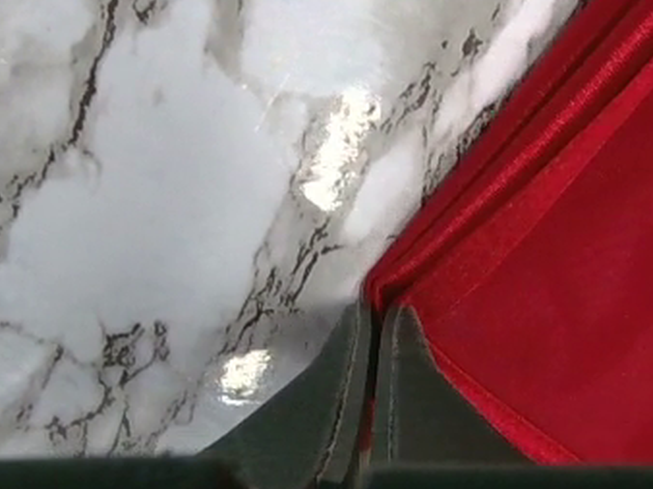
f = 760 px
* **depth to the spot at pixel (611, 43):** 138 mm
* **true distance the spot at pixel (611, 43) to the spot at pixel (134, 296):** 100 mm
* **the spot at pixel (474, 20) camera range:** 137 mm
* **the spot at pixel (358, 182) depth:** 143 mm
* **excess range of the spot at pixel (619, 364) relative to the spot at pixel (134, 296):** 34 mm
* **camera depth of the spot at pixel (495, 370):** 166 mm
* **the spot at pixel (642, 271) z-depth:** 165 mm
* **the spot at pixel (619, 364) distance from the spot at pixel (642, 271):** 25 mm
